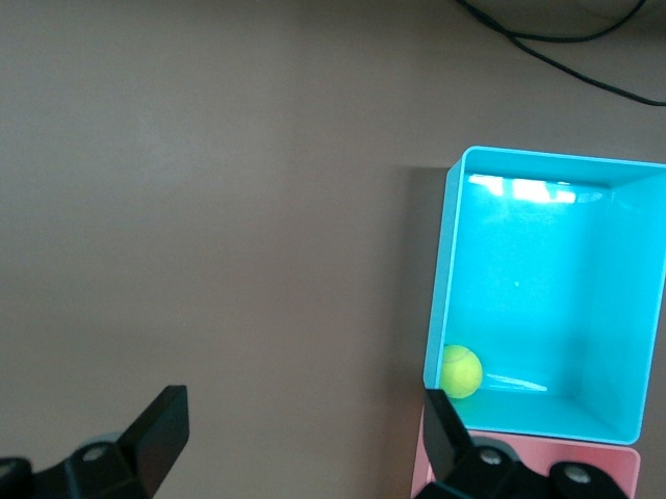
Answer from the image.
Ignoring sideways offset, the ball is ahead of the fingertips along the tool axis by 0.327 metres.
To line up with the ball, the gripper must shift right.
